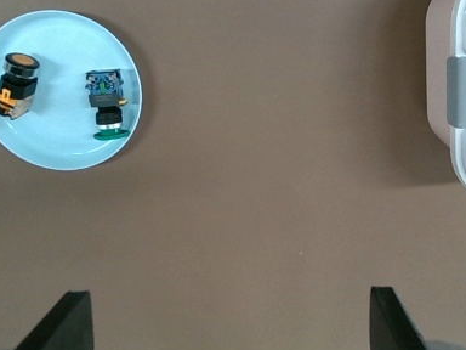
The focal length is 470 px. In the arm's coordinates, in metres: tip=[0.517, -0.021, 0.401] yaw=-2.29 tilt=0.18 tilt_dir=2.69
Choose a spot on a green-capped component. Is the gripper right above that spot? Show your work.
Green-capped component: pixel (107, 100)
Going straight down, the gripper lands at: (237, 82)
Offset right in the picture ≈ -0.145 m
Offset up in the picture ≈ -0.011 m
Picture right, in the arm's axes = (cos(yaw), sin(yaw)) = (cos(-2.29), sin(-2.29)) = (-0.659, -0.752)
Picture up, in the arm's axes = (-sin(yaw), cos(yaw)) = (0.752, -0.659)
Move = offset right × picture right + offset up × picture up = -0.145 × (-0.659, -0.752) + (-0.011) × (0.752, -0.659) = (0.087, 0.116) m
Goal = tip + move = (0.517, -0.021) + (0.087, 0.116) = (0.604, 0.095) m
Length of the move = √(0.087² + 0.116²) = 0.145 m
Lined up (within 0.02 m)? 0.145 ≥ 0.02, so no
